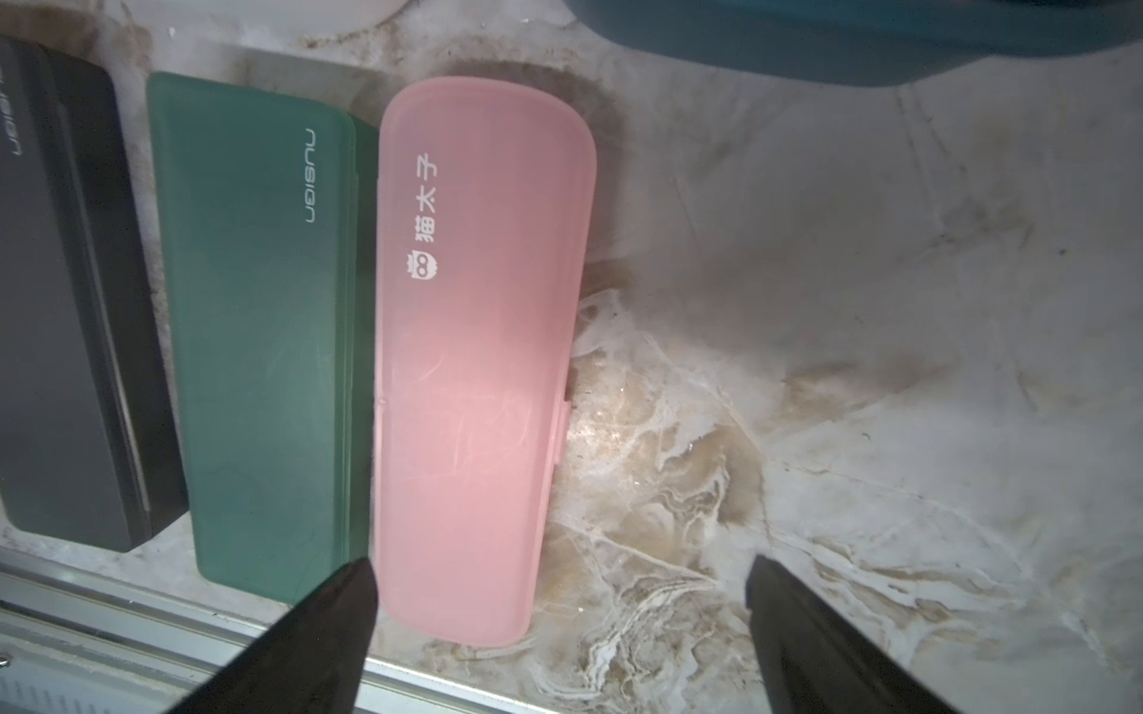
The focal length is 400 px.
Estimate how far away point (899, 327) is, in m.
0.15
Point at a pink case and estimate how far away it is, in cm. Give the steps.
Position in the image: (482, 346)
Opposite edges: (439, 638), (495, 80)
Size in the image = sqrt((495 - 439)**2 + (638 - 80)**2) = 561 px
Physical size ~ 21.5 cm
Distance from the camera = focal length * physical size / size in the image = 400 * 21.5 / 561 = 15.3 cm
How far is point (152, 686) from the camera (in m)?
0.25
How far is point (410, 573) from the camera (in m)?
0.18
